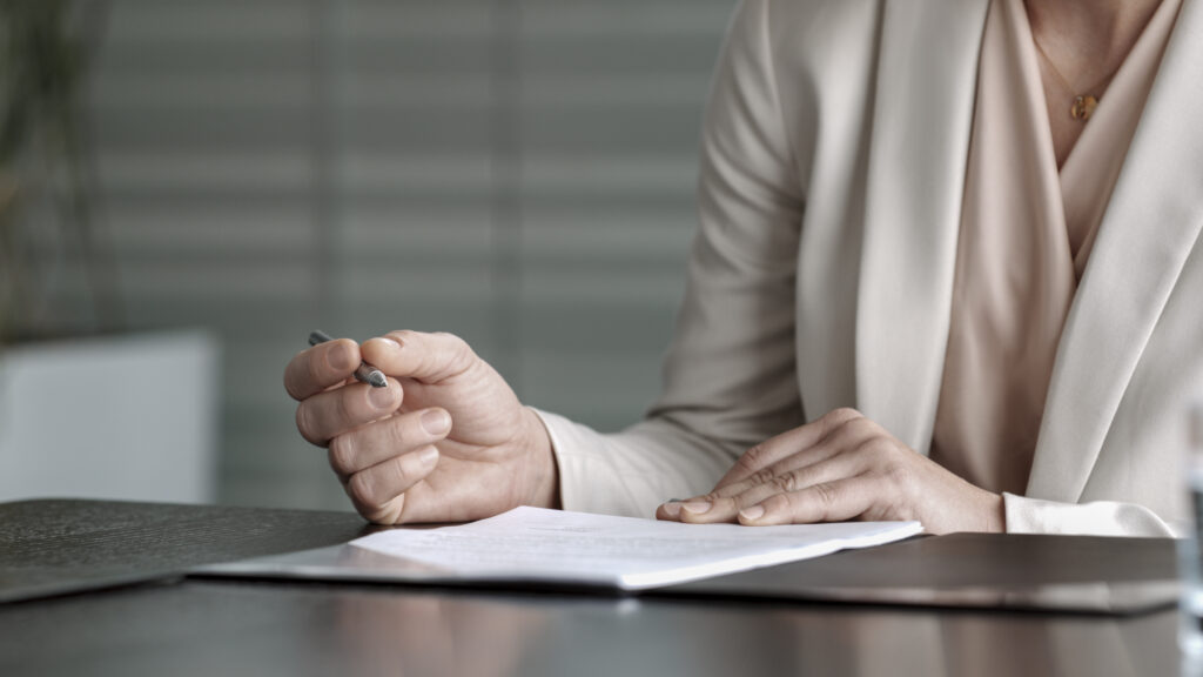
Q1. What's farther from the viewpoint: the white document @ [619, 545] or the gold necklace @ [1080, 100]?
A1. gold necklace

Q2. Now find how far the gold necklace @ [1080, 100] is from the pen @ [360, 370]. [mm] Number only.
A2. 487

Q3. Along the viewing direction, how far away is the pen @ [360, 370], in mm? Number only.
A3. 1107

